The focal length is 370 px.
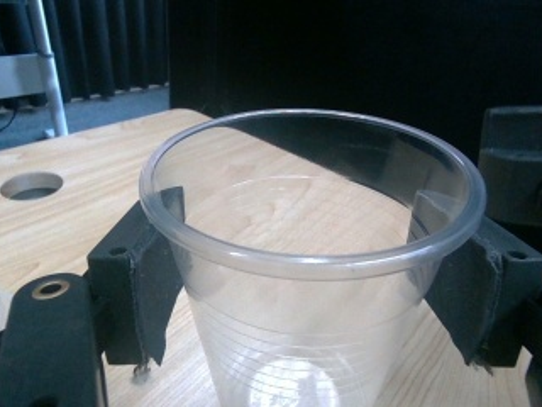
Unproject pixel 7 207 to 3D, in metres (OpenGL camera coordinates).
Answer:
(-0.217, -0.003, -0.295)

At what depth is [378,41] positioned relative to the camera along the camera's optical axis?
3.483 ft

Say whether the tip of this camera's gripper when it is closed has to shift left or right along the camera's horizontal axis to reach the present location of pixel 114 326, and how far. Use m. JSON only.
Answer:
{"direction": "left", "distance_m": 0.040}

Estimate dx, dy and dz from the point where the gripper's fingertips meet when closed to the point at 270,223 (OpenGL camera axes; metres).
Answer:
(-0.008, -0.001, -0.029)

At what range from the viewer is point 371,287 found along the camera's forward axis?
6.3 centimetres

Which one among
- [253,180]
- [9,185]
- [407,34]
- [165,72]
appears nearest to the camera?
[253,180]

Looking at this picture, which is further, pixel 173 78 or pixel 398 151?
pixel 173 78

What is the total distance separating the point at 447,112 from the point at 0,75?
1559 millimetres

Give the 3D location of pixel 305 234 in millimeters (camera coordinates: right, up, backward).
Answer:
(13, -12, -143)

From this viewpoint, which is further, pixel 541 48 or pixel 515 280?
pixel 541 48

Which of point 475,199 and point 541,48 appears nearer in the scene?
point 475,199

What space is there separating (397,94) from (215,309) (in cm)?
111.0

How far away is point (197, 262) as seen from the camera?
0.220ft

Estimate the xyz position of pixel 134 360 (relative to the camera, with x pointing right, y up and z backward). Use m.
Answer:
(-0.029, -0.033, -0.077)

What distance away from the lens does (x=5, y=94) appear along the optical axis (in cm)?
140.0

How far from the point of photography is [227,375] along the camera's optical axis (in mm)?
89

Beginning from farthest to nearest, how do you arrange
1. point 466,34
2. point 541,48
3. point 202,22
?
point 202,22
point 466,34
point 541,48

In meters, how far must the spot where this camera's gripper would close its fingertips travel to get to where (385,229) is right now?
0.029

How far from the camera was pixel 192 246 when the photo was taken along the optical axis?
0.206ft

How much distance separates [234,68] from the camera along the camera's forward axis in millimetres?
1404

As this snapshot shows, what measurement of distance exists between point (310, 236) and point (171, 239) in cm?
8.4

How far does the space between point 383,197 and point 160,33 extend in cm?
250.9

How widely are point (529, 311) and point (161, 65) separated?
102.37 inches

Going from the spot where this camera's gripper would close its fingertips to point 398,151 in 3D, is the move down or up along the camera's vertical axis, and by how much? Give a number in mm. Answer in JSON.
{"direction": "up", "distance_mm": 21}

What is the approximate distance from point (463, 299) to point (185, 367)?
165 mm

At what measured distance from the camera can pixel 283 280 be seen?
62 millimetres

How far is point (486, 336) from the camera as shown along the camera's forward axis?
0.075 metres
